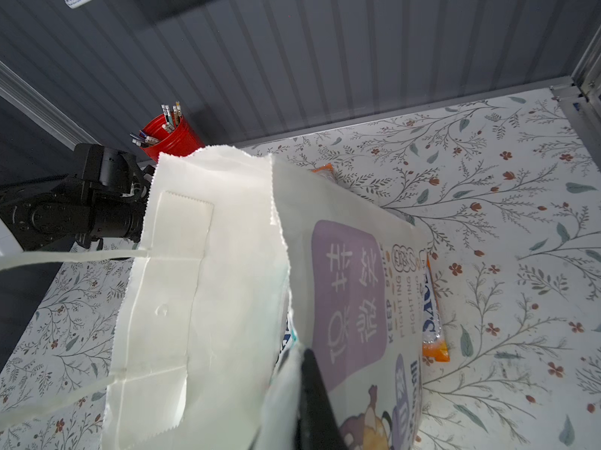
Q1. Less than 70 cm from the camera: is that where point (138, 27) is?
A) No
B) Yes
A1. B)

Q2. how far away is point (543, 411) from point (434, 251)
A) 10.5 cm
B) 19.3 cm
A2. B)

Q3. distance camera point (508, 410)
A) 83.4 cm
B) 143.4 cm
C) 28.2 cm
D) 48.5 cm
A3. C)

Q4. In this picture, how far from the camera is point (594, 132)?
A) 40.8 cm
B) 62.2 cm
C) 17.5 cm
D) 26.7 cm
A4. A)

